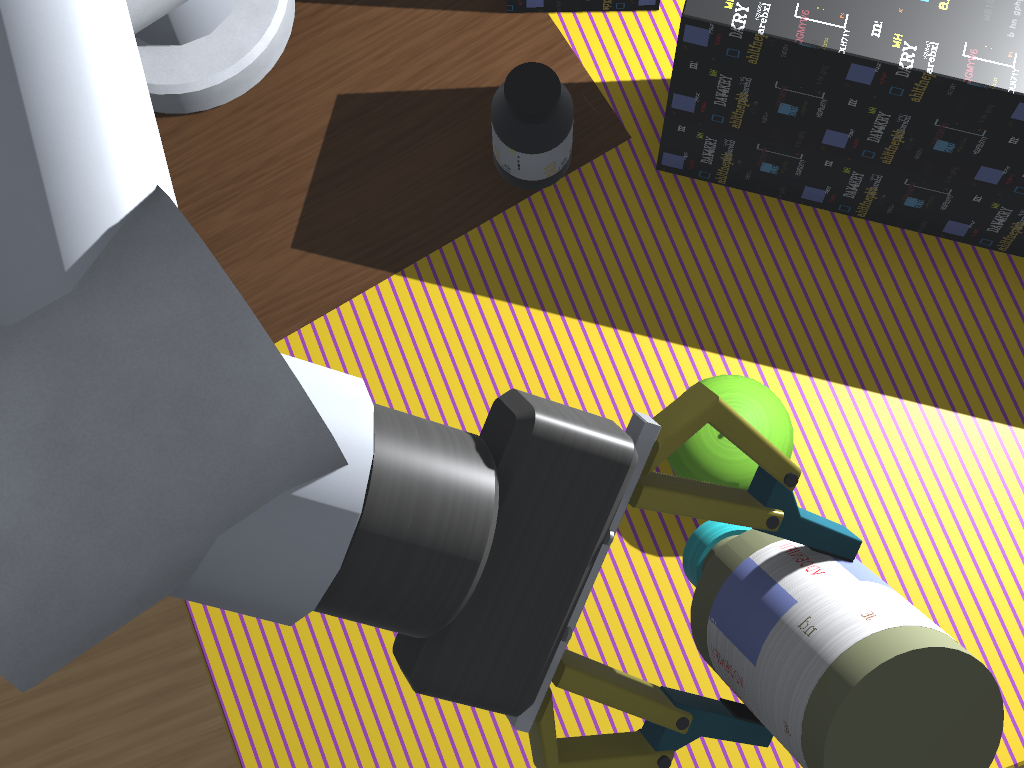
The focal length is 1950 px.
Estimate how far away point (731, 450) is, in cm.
99.9
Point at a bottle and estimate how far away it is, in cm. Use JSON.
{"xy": [836, 657], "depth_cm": 59.1}
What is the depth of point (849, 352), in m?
1.075
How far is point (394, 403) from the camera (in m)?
1.070
